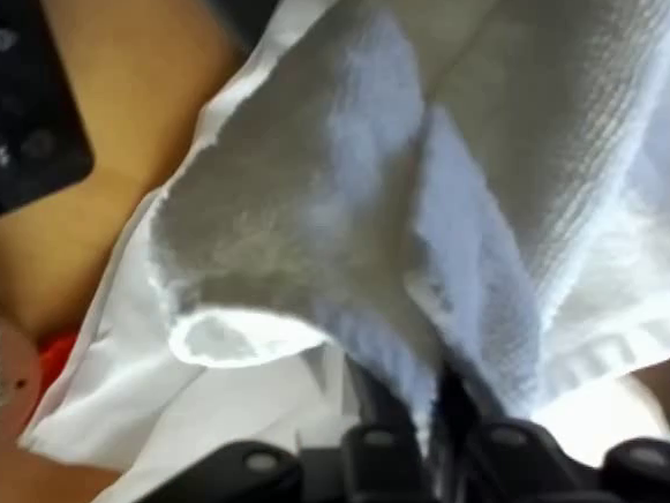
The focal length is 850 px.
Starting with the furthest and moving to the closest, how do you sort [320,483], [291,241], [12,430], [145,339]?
[145,339] → [12,430] → [291,241] → [320,483]

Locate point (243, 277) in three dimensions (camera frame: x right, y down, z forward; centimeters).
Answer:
(-1.6, 0.5, 14.9)

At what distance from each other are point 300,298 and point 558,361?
0.243 ft

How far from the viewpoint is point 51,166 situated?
16.7cm

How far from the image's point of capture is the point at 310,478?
0.408 feet

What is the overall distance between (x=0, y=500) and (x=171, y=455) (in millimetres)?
47

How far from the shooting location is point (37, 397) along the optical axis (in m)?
0.20

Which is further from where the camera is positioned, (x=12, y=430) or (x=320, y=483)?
(x=12, y=430)

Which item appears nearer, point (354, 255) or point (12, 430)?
point (354, 255)

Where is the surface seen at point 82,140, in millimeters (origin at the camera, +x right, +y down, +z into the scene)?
(-52, -23, 171)

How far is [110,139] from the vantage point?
0.20 m

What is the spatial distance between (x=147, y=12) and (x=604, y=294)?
0.402 ft

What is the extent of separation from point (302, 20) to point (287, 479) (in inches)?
5.33

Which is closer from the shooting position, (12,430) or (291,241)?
(291,241)

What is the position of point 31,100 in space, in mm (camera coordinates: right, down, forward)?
(-59, -29, 162)

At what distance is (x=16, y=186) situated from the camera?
0.16 m

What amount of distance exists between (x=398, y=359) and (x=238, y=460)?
40 mm

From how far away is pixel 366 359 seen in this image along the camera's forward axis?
14.8 cm

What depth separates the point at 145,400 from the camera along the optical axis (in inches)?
8.91

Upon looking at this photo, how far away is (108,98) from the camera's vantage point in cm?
19.9

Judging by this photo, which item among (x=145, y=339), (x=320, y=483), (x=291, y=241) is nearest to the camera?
(x=320, y=483)

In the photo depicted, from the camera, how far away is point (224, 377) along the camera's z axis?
236 mm

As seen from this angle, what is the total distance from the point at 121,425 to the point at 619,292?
0.13 m
